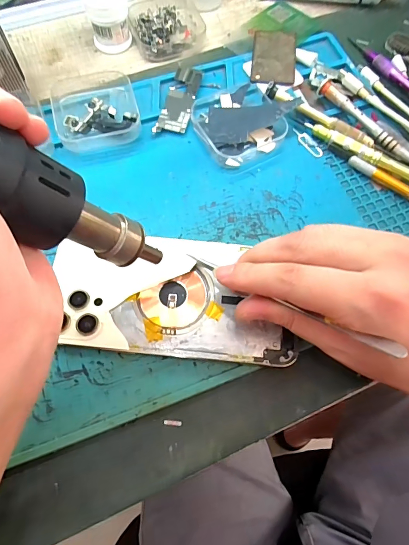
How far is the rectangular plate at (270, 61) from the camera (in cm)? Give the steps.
Edges: (274, 31), (274, 84)
Actual span across the view ≈ 4.5 cm
Span in the image = 84 - 31 = 53 px
Focal length ≈ 350 px
Depth = focal length × actual span / span in the image = 350 × 4.5 / 53 = 29.7 cm
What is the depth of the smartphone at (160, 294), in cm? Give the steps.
Edges: (64, 317), (296, 338)
Actual span across the view ≈ 14.9 cm
Span in the image = √((296 - 64)² + (338 - 317)²) = 233 px
Depth = focal length × actual span / span in the image = 350 × 14.9 / 233 = 22.4 cm
